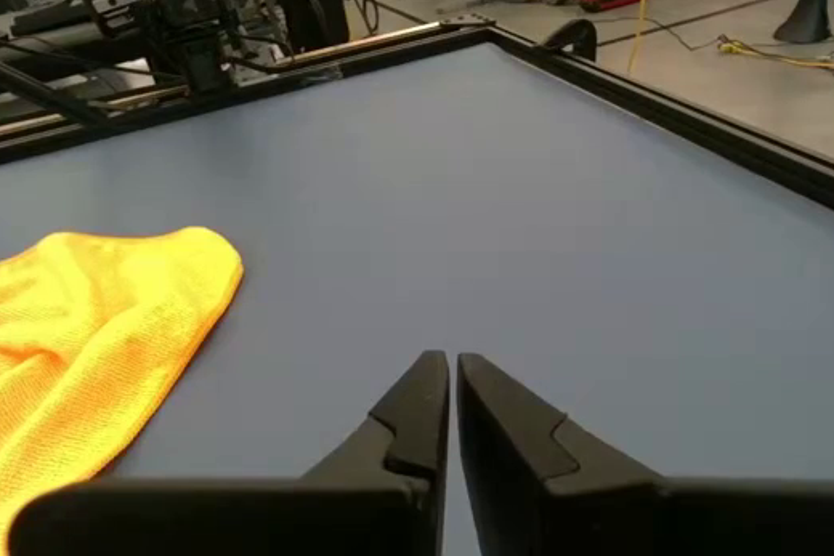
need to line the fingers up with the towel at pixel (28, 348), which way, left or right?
Left, judging by the image.
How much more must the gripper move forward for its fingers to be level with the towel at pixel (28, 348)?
186 millimetres.
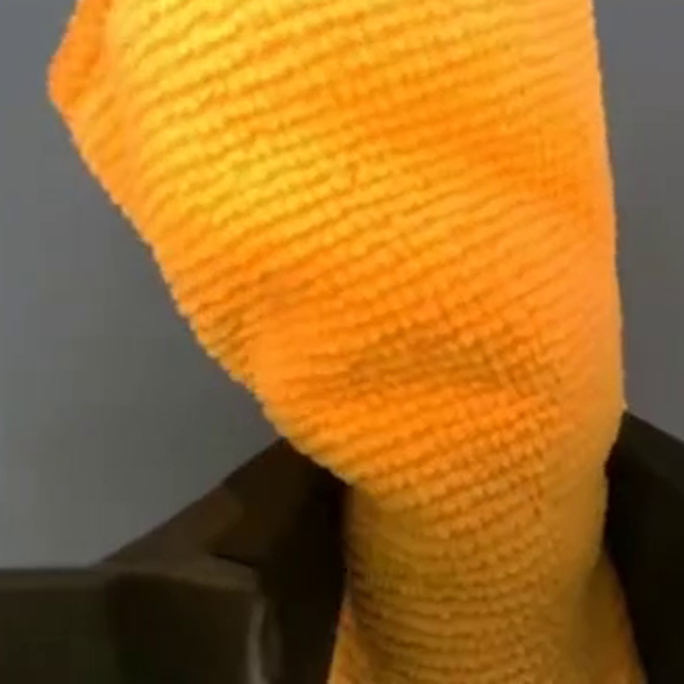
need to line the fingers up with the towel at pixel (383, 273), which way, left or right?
Left, judging by the image.
